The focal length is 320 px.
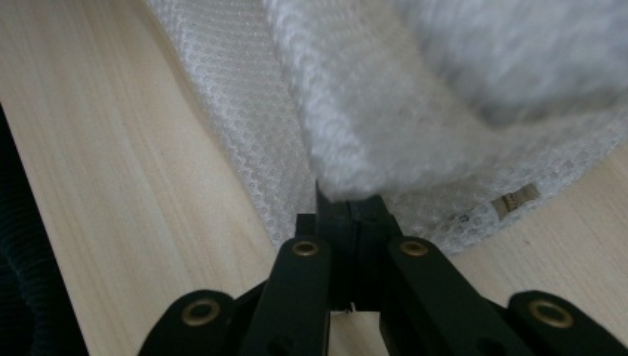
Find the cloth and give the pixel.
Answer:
[415,97]

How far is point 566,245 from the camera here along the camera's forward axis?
10.5 centimetres

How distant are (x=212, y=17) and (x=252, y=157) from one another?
2.63 inches

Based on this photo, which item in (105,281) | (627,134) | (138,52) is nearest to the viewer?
(627,134)

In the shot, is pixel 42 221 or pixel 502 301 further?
pixel 42 221

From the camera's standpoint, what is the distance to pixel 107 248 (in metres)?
0.120

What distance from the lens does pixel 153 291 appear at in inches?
4.51

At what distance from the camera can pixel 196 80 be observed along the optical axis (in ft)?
0.414

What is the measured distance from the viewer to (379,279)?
68 millimetres

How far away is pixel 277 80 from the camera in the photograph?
0.391 feet

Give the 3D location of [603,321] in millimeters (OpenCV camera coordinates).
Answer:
(90, 44, 99)

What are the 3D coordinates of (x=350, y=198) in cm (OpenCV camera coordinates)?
(0.9, 0.5, 7.8)

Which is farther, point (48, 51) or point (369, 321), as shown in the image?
point (48, 51)

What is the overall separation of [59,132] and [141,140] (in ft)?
0.121

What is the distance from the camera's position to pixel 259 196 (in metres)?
0.109

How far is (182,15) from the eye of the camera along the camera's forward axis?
130mm

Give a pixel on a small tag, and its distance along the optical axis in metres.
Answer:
(516, 200), 0.095 metres

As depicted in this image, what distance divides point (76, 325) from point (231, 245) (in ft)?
0.212

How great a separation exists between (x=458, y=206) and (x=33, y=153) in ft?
0.538
